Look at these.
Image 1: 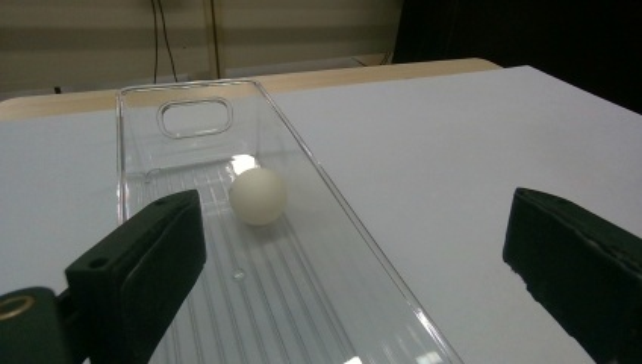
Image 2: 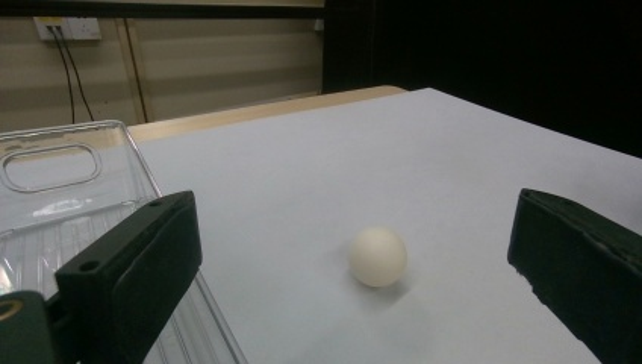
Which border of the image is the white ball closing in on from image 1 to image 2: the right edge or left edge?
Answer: right edge
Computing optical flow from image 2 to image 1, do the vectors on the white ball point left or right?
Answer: left
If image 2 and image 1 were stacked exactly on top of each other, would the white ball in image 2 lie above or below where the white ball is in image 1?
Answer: below
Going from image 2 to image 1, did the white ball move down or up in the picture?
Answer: up
